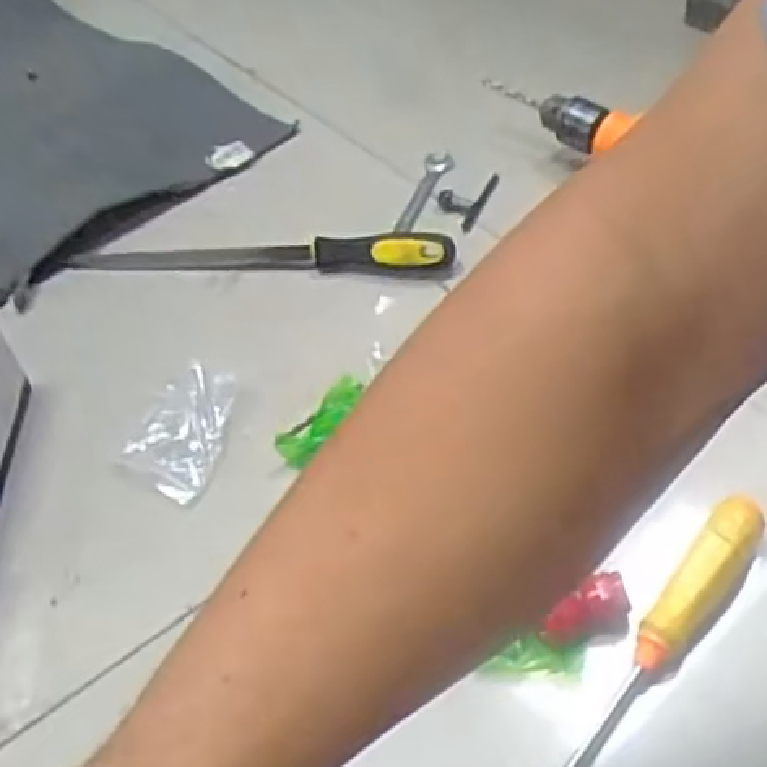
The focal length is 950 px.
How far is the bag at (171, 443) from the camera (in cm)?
61.8
